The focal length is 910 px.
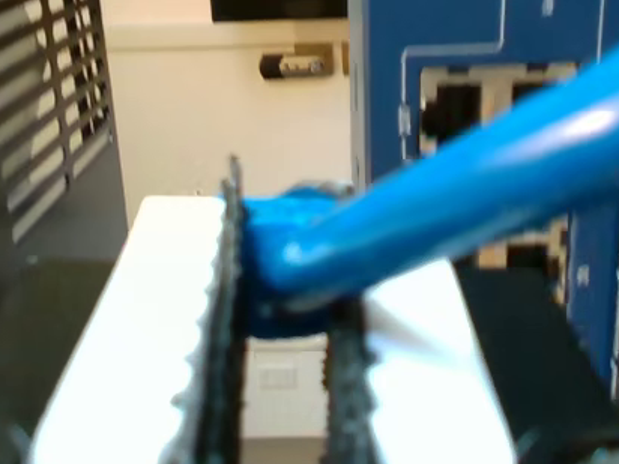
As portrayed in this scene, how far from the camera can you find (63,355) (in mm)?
81

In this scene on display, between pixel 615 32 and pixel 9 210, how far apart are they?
0.994ft

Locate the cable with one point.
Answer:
[528, 158]

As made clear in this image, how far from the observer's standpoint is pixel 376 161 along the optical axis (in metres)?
0.153

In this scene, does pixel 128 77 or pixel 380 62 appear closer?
pixel 380 62

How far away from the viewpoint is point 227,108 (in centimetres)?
252.8

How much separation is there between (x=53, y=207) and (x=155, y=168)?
2.192m

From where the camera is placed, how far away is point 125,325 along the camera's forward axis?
8.6 cm

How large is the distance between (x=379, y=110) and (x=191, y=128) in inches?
96.22

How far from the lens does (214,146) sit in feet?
8.406

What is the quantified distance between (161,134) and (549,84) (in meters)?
2.480

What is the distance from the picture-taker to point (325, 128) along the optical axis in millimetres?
2540

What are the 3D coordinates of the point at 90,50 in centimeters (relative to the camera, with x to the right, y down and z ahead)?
(-12.3, -10.2, 51.6)

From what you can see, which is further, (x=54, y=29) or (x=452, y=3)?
(x=54, y=29)

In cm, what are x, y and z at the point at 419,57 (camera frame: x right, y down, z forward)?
(1.8, -2.8, 14.8)

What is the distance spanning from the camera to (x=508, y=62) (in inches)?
5.80

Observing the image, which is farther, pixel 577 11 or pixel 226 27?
pixel 226 27

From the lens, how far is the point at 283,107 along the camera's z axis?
2516 millimetres
